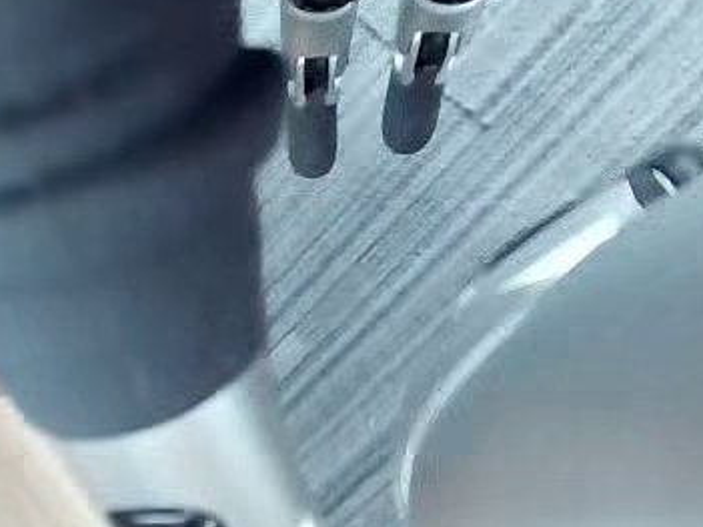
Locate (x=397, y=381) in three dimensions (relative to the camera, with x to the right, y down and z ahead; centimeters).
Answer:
(4.4, 11.6, 60.4)

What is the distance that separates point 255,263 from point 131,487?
0.198 feet

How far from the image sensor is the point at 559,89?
0.600 metres

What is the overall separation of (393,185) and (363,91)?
10.0 cm

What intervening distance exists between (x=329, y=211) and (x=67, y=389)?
0.557 meters

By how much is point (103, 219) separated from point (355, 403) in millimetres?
570

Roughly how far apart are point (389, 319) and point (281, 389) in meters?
0.133

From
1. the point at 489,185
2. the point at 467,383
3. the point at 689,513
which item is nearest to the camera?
the point at 689,513

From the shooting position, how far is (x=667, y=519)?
0.102 m

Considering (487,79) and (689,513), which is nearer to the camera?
(689,513)

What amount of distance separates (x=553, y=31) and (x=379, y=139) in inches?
6.76

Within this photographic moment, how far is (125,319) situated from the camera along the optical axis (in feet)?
0.224

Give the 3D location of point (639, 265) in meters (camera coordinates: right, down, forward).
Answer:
(0.051, 0.001, 0.122)

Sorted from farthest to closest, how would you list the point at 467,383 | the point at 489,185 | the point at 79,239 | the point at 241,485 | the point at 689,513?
the point at 489,185 > the point at 467,383 > the point at 241,485 > the point at 689,513 > the point at 79,239

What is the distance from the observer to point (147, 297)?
6.6cm

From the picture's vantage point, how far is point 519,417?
127 mm

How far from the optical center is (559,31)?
0.603 m

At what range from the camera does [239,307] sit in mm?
78

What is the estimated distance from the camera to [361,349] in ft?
2.009

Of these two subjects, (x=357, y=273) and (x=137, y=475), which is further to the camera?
(x=357, y=273)

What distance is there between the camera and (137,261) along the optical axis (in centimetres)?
6.2

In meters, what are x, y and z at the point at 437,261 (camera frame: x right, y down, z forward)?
(0.079, -0.001, 0.607)

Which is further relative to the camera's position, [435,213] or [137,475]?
[435,213]
